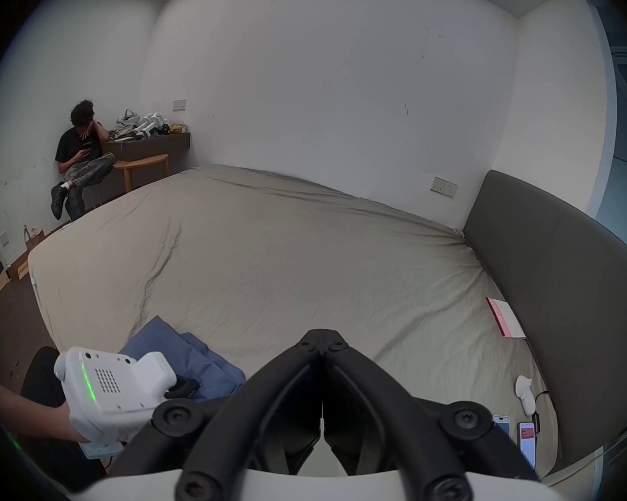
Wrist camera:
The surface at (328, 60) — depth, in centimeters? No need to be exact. 95 centimeters.
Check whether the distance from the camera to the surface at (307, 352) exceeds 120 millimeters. no
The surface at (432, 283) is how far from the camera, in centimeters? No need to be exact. Depth: 70 centimeters.
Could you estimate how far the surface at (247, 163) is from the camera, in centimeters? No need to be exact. 145 centimeters.
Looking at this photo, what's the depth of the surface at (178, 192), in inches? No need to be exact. It's about 38 inches away.
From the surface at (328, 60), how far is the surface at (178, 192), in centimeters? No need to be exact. It comes to 119 centimeters.
